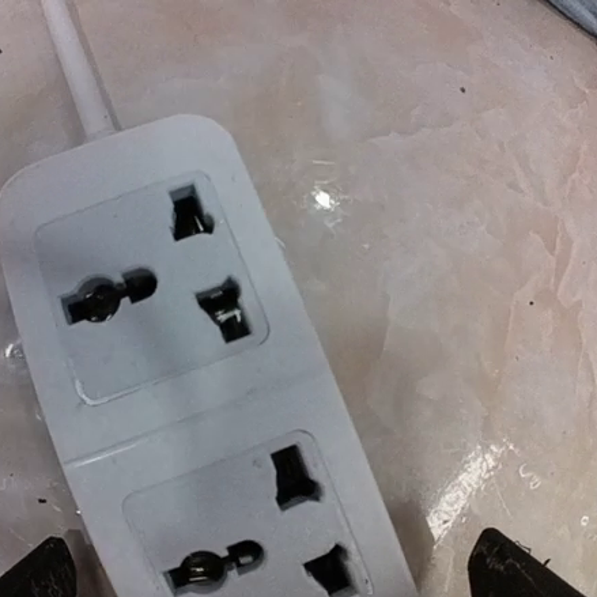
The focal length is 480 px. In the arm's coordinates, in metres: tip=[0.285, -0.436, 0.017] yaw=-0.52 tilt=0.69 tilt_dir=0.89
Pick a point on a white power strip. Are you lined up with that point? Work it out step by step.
White power strip: pixel (214, 461)
Spot straight below the gripper: (271, 564)
Error right in the image ≈ -0.012 m
Error up in the image ≈ 0.024 m
Image right, in the arm's axes = (cos(yaw), sin(yaw)) = (cos(-0.52), sin(-0.52)) = (0.868, -0.497)
Image up, in the arm's axes = (-sin(yaw), cos(yaw)) = (0.497, 0.868)
Move = error right * image right + error up * image up = -0.012 * (0.868, -0.497) + 0.024 * (0.497, 0.868) = (0.002, 0.027) m
New position = tip + move = (0.285, -0.436) + (0.002, 0.027) = (0.287, -0.409) m
Length of the move = sqrt(0.002^2 + 0.027^2) = 0.027 m
Lined up (within 0.02 m)? 0.027 >= 0.02, so no
